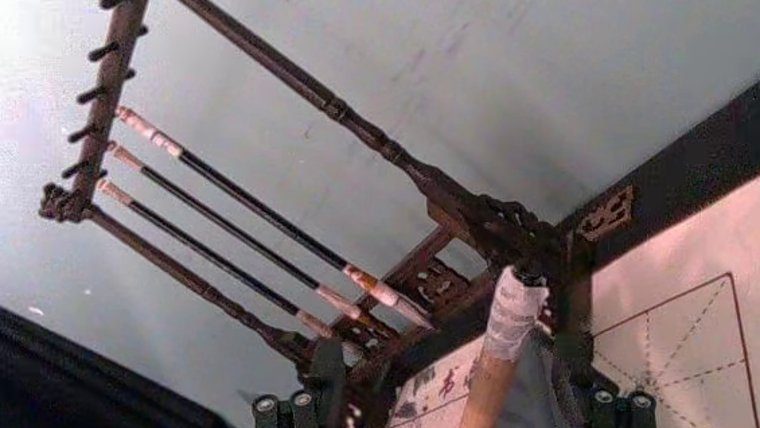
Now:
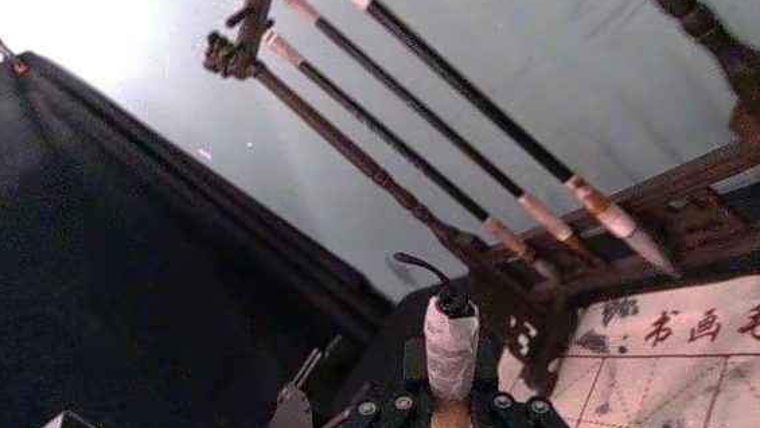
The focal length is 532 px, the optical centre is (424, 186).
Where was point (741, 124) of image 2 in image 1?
[433, 212]
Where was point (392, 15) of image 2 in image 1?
[198, 160]
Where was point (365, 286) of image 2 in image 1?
[220, 426]
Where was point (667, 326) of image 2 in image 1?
[452, 379]
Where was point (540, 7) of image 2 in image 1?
[328, 146]
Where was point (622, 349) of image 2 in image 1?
[424, 408]
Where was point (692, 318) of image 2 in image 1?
[466, 368]
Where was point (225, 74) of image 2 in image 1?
[61, 219]
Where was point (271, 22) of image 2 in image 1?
[104, 172]
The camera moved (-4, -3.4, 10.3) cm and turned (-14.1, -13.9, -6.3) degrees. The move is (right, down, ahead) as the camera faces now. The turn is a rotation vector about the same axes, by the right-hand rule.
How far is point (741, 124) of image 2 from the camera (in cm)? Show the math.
Match in image 1: (433, 212)
Lens distortion: small
With the camera's turn undone = (433, 212) rotated by (14.1, 13.9, 6.3) degrees = (571, 86)
Shift in x = 571 - 741 = -170 px
Pixels from centre = 571 - 424 = 147 px
Depth = (focal length * move right - pixels from centre * move ahead) / shift = (532 * (-4) - 147 * 10.3) / (-170) = (-2128 - 1514.1) / (-170) = -3642.1 / (-170) = 21.4 cm
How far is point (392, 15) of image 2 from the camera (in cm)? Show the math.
Match in image 1: (198, 160)
Lens distortion: small
With the camera's turn undone = (198, 160) rotated by (14.1, 13.9, 6.3) degrees = (343, 13)
Shift in x = 343 - 392 = -49 px
Pixels from centre = 343 - 424 = -81 px
Depth = (focal length * move right - pixels from centre * move ahead) / shift = (532 * (-4) - (-81) * 10.3) / (-49) = (-2128 - (-834.3)) / (-49) = -1293.7 / (-49) = 26.4 cm
